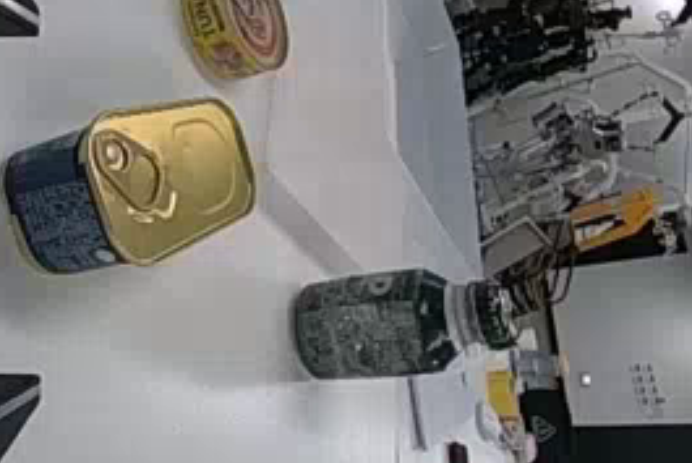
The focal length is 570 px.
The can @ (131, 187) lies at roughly 0.199 meters from the camera.
